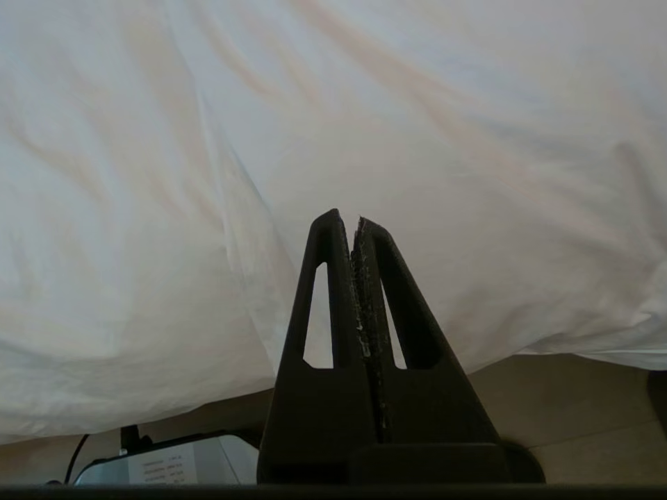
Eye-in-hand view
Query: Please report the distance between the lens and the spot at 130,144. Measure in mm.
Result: About 347 millimeters
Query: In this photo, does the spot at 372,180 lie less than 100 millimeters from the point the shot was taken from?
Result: No
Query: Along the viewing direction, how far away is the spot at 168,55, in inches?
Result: About 14 inches
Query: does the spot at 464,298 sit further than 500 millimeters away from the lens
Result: No
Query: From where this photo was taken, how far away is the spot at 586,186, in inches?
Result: About 11 inches
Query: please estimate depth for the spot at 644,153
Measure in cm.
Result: About 29 centimeters
